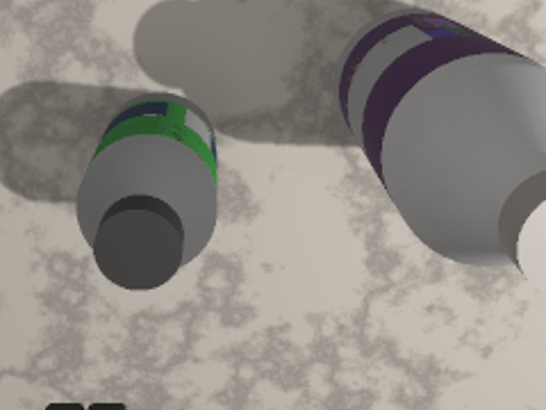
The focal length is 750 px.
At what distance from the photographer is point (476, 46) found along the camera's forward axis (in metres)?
0.254

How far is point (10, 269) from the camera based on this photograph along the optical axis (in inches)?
14.72

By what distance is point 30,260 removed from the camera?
0.373 meters

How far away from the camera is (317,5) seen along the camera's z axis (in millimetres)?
335

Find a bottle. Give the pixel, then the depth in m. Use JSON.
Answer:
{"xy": [151, 190], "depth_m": 0.262}

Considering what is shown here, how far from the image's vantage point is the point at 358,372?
1.345 feet

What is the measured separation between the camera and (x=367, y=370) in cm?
41.0
